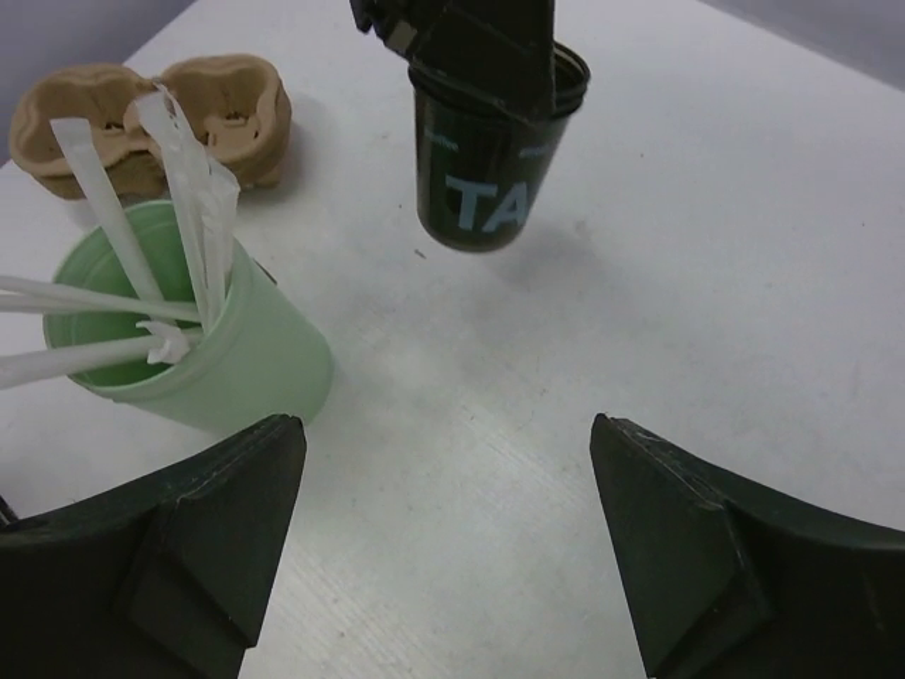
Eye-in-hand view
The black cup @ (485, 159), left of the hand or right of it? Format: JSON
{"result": "right"}
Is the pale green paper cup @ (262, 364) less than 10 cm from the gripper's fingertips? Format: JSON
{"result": false}
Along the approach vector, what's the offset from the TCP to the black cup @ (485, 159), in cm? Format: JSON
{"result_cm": 15.8}
